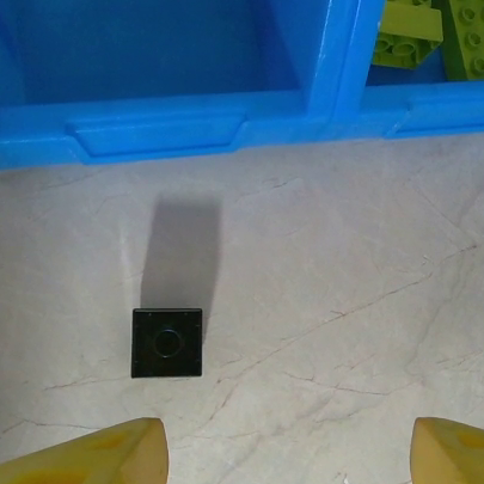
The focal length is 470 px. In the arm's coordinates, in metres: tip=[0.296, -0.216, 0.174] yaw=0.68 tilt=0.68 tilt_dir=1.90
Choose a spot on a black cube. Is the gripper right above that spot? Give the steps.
Black cube: at (165, 334)
Spot straight below the gripper: (205, 387)
Gap right in the image ~ -0.021 m
Gap up in the image ~ 0.026 m
Image right, in the arm's axes = (cos(yaw), sin(yaw)) = (cos(0.68), sin(0.68)) = (0.778, 0.629)
Image up, in the arm's axes = (-sin(yaw), cos(yaw)) = (-0.629, 0.778)
Move = gap right * image right + gap up * image up = -0.021 * (0.778, 0.629) + 0.026 * (-0.629, 0.778) = (-0.033, 0.007) m
New position = tip + move = (0.296, -0.216) + (-0.033, 0.007) = (0.263, -0.209) m
Length of the move = sqrt((-0.033)**2 + 0.007**2) = 0.034 m
Lined up (within 0.02 m)? 0.034 >= 0.02, so no
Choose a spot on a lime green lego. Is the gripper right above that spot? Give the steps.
Lime green lego: at (473, 49)
Spot straight below the gripper: (205, 387)
Gap right in the image ~ 0.150 m
Gap up in the image ~ 0.193 m
Image right, in the arm's axes = (cos(yaw), sin(yaw)) = (cos(0.68), sin(0.68)) = (0.778, 0.629)
Image up, in the arm's axes = (-sin(yaw), cos(yaw)) = (-0.629, 0.778)
Move = gap right * image right + gap up * image up = 0.150 * (0.778, 0.629) + 0.193 * (-0.629, 0.778) = (-0.005, 0.245) m
New position = tip + move = (0.296, -0.216) + (-0.005, 0.245) = (0.291, 0.029) m
Length of the move = sqrt((-0.005)**2 + 0.245**2) = 0.245 m
Lined up (within 0.02 m)? 0.245 >= 0.02, so no
